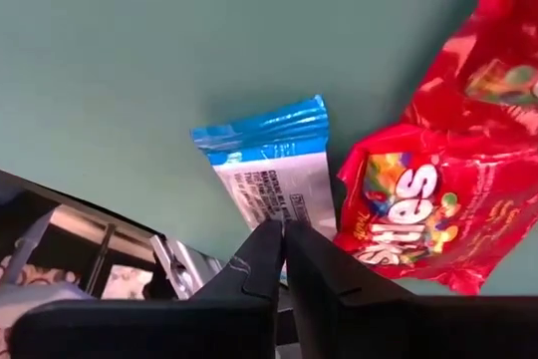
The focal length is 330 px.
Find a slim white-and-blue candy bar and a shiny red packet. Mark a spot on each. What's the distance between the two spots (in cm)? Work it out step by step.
Slim white-and-blue candy bar: at (273, 177), depth: about 8.8 cm
Shiny red packet: at (457, 171), depth: about 7.6 cm
Gap in the image plane: about 4.3 cm
Depth gap = 8.8 - 7.6 = 1.2 cm
Distance = sqrt(gap in the image plane^2 + depth gap^2) = sqrt(4.3^2 + 1.2^2) = 4.5 cm
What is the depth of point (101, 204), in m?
0.12
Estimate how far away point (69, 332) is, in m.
0.03
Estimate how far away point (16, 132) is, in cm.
9.2
